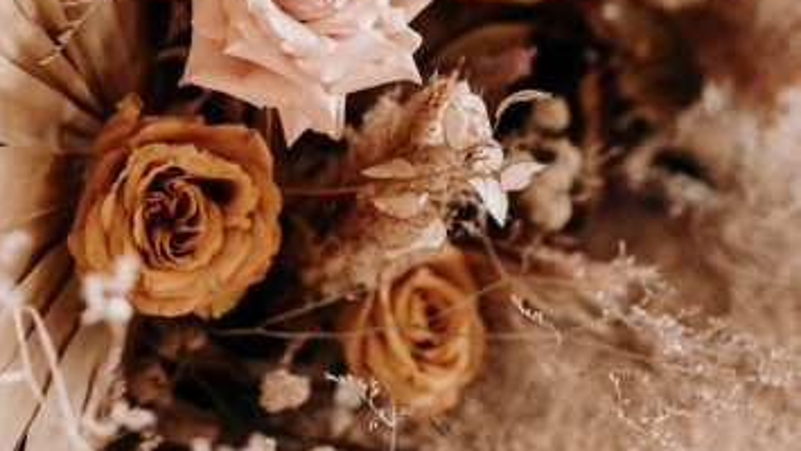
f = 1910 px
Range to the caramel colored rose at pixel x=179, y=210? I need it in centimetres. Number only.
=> 72.6
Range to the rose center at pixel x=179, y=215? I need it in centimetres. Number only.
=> 72.3
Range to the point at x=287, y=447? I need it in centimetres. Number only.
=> 81.3
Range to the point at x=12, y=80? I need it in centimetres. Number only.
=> 68.9
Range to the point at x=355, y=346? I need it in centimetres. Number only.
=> 80.5
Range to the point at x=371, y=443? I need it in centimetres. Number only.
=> 82.0
